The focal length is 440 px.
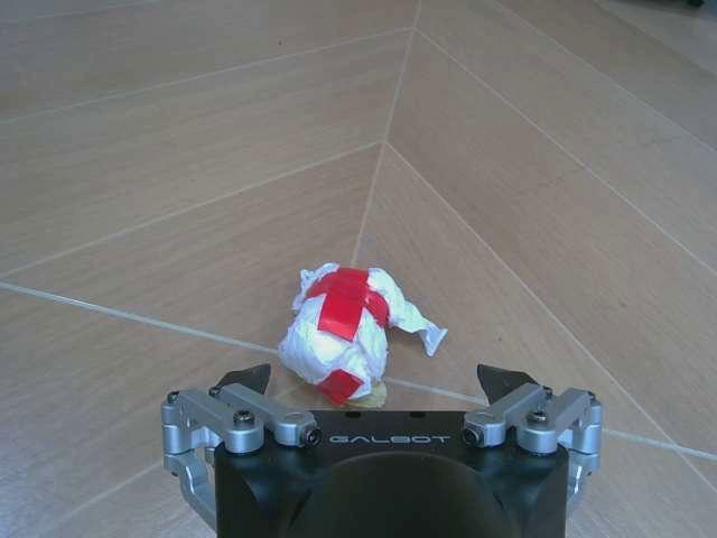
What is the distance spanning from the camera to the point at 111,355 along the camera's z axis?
0.233 metres

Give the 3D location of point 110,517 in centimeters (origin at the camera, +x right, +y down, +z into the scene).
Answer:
(-10.7, 10.8, 19.2)

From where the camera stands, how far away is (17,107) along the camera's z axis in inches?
13.04

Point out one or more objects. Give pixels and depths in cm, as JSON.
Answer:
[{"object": "crumpled red-and-white wrapper", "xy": [342, 330], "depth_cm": 18.7}]

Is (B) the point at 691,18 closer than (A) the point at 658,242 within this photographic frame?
No

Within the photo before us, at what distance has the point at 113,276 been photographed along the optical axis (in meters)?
0.260

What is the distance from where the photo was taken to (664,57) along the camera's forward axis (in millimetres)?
505

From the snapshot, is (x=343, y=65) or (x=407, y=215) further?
(x=343, y=65)

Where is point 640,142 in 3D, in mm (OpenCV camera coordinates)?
(267, -122, 405)

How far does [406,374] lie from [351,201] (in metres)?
0.133

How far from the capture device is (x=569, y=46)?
492mm

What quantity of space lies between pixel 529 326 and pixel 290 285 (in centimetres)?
15.2

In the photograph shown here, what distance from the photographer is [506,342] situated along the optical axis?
26.7cm

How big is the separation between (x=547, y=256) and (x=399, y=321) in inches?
5.65

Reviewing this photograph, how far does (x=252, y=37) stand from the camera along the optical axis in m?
0.423

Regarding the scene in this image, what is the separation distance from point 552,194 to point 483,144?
72 millimetres

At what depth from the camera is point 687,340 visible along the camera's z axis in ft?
0.934

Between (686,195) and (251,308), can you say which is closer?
(251,308)
